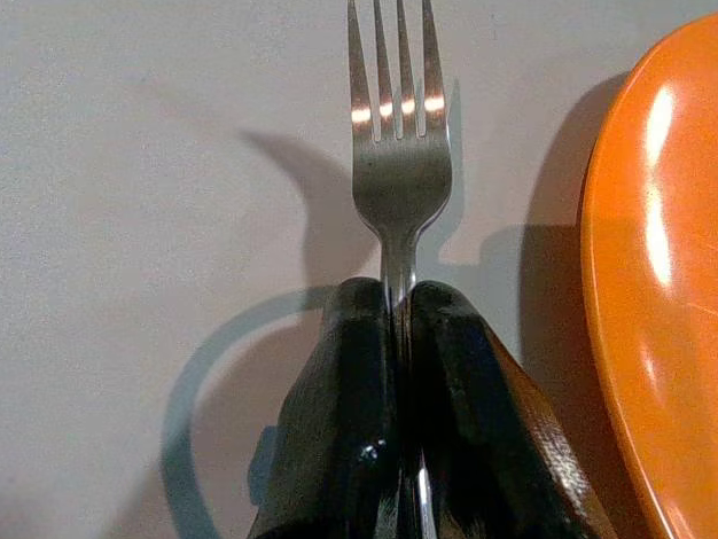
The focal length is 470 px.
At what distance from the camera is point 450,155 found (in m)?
0.119

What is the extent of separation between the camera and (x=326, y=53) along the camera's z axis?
0.477ft

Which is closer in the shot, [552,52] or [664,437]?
[664,437]

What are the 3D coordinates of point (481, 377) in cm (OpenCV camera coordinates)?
(1.7, 1.5, 6.6)

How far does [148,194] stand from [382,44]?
0.075 metres

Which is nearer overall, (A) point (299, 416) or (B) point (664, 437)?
(A) point (299, 416)

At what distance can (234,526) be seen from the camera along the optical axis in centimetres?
9.1

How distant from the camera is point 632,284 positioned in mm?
112

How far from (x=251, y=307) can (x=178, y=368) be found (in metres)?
0.021

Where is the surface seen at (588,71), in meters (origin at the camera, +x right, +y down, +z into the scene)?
(0.075, -0.064, 0.149)

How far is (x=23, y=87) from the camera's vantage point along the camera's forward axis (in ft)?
0.456

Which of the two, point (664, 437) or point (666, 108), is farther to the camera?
point (666, 108)

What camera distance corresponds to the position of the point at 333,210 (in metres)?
0.118

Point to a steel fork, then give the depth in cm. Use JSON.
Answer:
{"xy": [397, 164], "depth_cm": 11.9}

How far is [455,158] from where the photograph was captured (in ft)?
0.412

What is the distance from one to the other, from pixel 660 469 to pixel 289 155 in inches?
4.37

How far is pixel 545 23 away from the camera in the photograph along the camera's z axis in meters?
0.161

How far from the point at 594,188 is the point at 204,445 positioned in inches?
4.39
